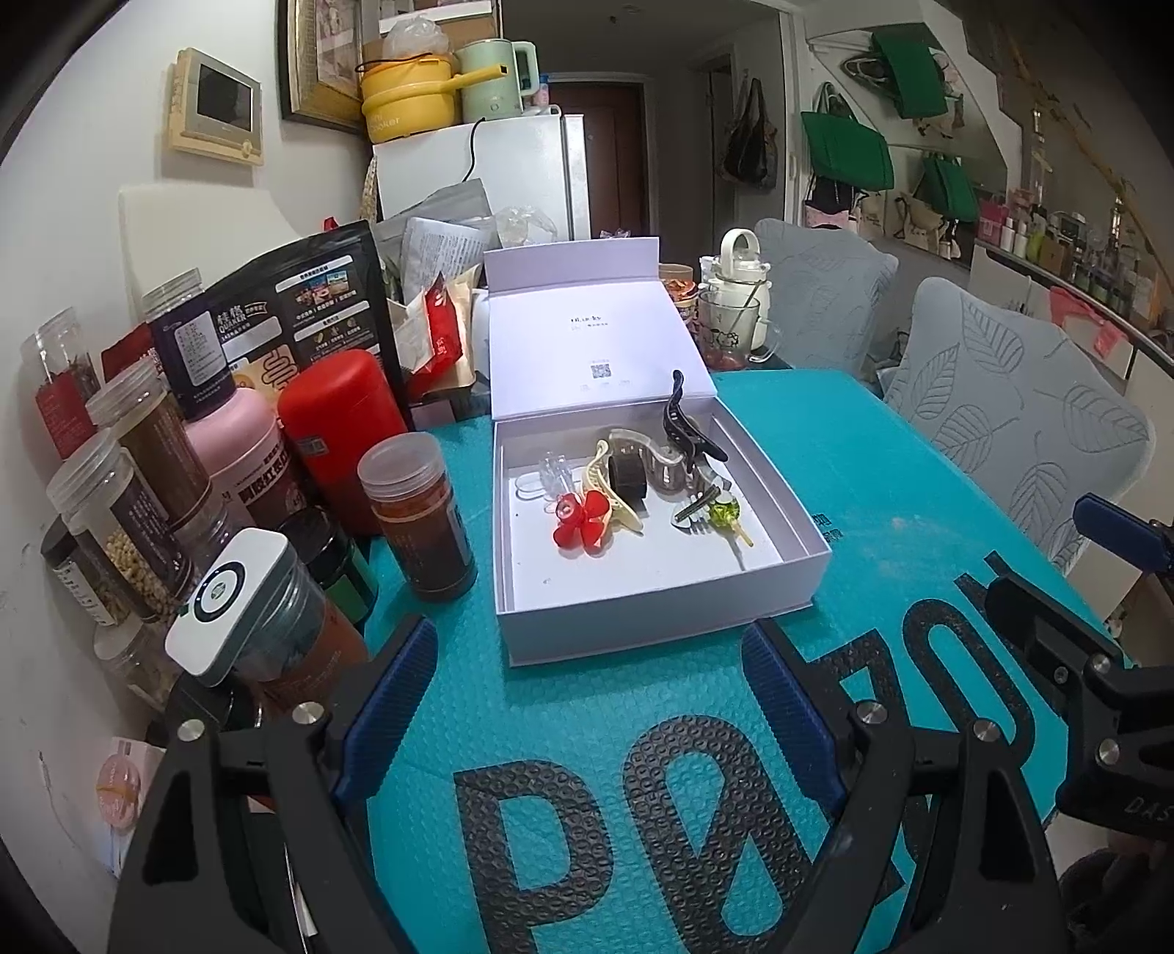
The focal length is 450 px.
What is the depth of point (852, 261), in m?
0.70
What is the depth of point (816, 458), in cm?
43.1
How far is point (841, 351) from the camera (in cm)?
73.0
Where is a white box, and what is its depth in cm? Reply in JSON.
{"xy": [588, 339], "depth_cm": 46.9}
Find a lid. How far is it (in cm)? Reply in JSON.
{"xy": [401, 465], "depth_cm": 26.9}
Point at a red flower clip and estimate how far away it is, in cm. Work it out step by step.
Location: (577, 518)
Edges: (558, 517), (604, 520)
Span in the image = √((604 − 558)² + (520 − 517)²) = 46 px
Physical span ≈ 3.8 cm
Distance from the camera = focal length × physical span / span in the image = 450 × 3.8 / 46 = 37.2 cm
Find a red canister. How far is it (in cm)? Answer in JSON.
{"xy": [336, 409], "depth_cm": 31.1}
